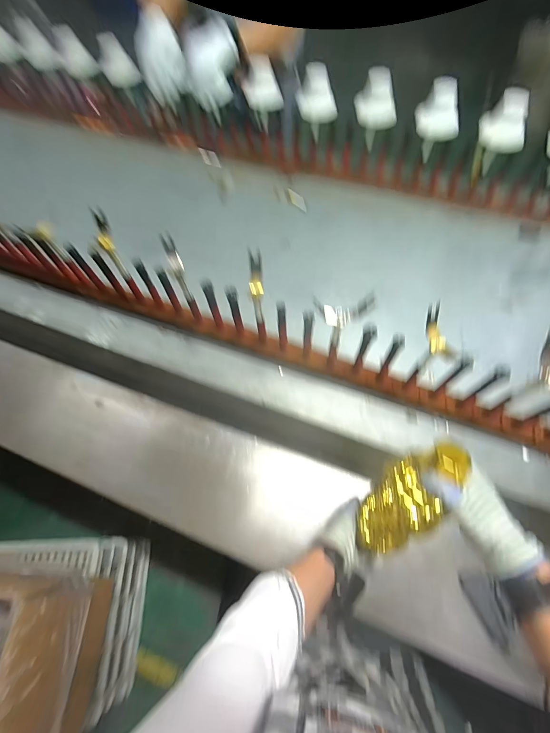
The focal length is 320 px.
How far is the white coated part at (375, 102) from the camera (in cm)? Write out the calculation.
Endpoints: (370, 68), (379, 130)
Real span ≈ 15.7 cm
Span in pixels = sqrt((379 - 370)^2 + (130 - 68)^2) = 63 px
Depth = focal length * real span / span in pixels = 320 * 15.7 / 63 = 79.7 cm
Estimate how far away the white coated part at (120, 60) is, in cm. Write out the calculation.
Endpoints: (97, 35), (133, 86)
Real span ≈ 19.3 cm
Span in pixels = sqrt((133 - 97)^2 + (86 - 35)^2) = 62 px
Depth = focal length * real span / span in pixels = 320 * 19.3 / 62 = 99.6 cm
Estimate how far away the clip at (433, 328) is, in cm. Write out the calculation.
Endpoints: (432, 303), (451, 358)
Real span ≈ 8.8 cm
Span in pixels = sqrt((451 - 432)^2 + (358 - 303)^2) = 58 px
Depth = focal length * real span / span in pixels = 320 * 8.8 / 58 = 48.6 cm
